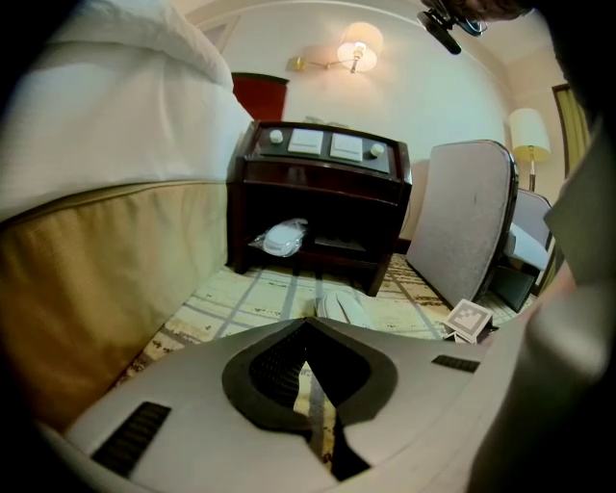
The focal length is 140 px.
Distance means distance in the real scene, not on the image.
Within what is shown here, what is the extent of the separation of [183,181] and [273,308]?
1.196 feet

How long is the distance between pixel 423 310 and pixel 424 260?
325mm

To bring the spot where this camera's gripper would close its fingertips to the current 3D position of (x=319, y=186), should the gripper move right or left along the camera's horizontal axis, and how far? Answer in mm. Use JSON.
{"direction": "right", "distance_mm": 35}

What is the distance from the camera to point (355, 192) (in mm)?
365

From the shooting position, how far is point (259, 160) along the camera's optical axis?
1.186 feet

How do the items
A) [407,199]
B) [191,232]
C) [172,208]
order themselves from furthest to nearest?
[407,199] > [191,232] > [172,208]

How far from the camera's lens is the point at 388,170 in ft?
1.143

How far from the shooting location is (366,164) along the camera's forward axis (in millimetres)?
352

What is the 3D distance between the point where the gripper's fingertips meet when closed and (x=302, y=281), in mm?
388

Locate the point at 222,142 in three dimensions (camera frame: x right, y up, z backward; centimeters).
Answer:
(-22.2, 28.1, -32.5)

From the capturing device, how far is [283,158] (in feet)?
1.194

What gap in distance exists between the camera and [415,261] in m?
0.687

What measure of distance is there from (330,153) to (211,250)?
0.435 m

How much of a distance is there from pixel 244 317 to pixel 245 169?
1.293 ft

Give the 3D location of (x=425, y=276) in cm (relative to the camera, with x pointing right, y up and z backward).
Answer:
(58.9, -16.1, -56.8)

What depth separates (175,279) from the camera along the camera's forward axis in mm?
258

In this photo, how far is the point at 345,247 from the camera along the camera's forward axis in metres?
0.521

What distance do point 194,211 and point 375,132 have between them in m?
1.014

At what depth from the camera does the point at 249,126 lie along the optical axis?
0.371 m

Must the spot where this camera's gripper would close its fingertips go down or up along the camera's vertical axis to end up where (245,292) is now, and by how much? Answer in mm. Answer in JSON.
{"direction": "down", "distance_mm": 90}

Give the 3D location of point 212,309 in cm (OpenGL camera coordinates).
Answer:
(-22.6, -16.5, -31.1)

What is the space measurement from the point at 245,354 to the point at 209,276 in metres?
0.428

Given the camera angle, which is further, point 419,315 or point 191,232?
point 419,315

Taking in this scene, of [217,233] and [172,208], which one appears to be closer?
[172,208]

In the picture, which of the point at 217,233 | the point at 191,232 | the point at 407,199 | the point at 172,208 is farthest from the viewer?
the point at 217,233

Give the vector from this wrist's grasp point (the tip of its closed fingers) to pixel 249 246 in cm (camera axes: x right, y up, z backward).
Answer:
(-15.8, 4.6, -28.5)

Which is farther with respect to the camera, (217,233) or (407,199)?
(217,233)
